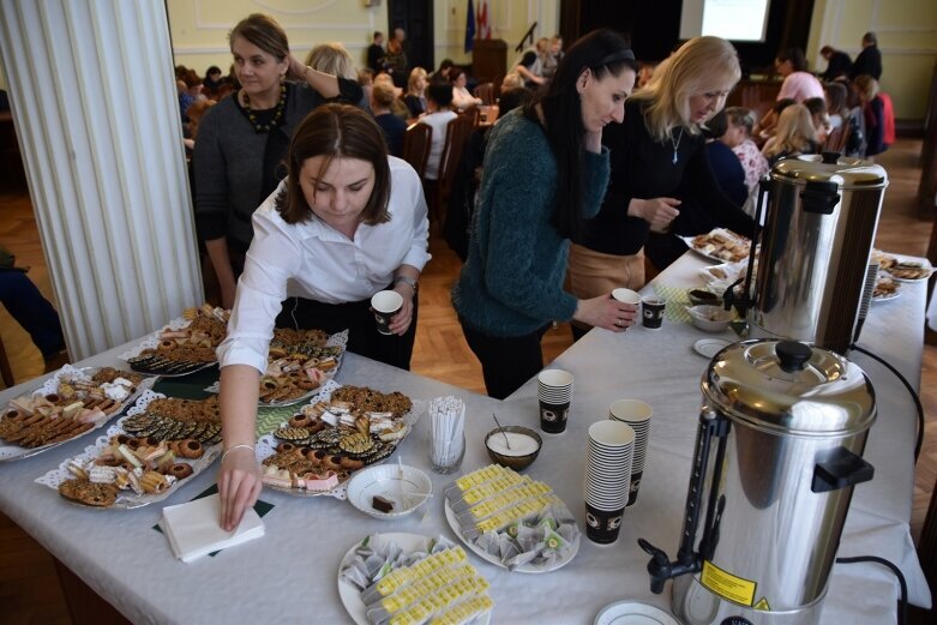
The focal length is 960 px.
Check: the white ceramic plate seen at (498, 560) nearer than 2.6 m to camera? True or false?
true
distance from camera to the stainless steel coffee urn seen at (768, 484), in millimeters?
1333
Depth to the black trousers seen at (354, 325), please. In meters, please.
2.386
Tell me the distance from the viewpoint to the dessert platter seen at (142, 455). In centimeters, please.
179.7
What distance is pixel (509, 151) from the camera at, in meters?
1.970
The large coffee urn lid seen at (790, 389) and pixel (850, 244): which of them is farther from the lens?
pixel (850, 244)
